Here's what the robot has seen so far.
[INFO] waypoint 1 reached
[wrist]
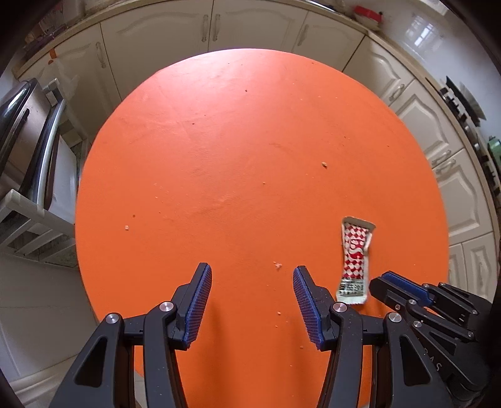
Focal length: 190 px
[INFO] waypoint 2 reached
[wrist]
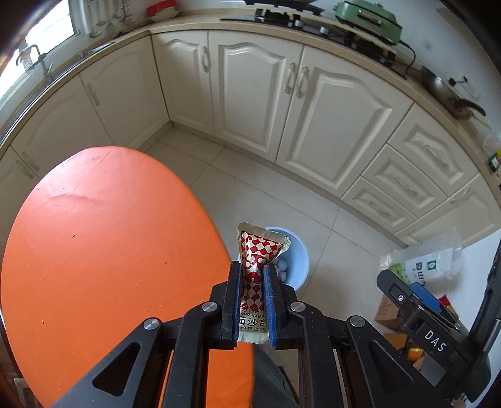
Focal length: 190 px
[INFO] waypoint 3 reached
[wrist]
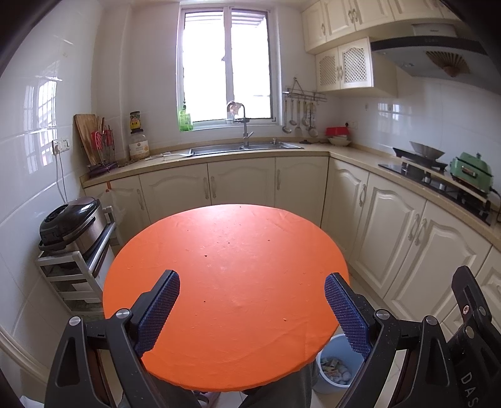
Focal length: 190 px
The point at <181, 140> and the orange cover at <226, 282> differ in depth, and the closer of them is the orange cover at <226, 282>.
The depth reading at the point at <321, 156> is 1.329 metres.
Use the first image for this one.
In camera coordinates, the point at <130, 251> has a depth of 0.133 metres.
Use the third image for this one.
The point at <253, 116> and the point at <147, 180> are 1.160 metres apart.
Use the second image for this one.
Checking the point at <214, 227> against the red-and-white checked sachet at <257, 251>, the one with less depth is the red-and-white checked sachet at <257, 251>.
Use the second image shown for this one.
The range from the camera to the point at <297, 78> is 0.576 metres.
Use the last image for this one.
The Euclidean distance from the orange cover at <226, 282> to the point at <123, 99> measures 1.723 metres.
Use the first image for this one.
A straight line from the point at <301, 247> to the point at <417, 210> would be 0.214 metres long.
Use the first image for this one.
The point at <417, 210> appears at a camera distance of 0.208 metres.
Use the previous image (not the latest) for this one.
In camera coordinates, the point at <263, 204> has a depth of 1.039 metres.
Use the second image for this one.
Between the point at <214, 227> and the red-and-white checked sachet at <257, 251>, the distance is 0.124 metres.
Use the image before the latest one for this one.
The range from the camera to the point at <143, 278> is 0.202 metres.
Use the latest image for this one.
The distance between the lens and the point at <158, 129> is 1.422 metres.
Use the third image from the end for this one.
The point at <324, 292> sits 0.087 metres from the camera.
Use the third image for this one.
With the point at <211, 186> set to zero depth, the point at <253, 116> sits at 0.420 metres.
